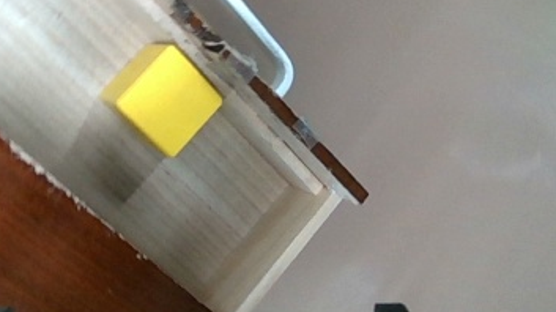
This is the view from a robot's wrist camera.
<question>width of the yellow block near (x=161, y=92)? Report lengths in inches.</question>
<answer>2.4 inches</answer>
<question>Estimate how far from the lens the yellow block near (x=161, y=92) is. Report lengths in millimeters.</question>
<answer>366 millimeters</answer>
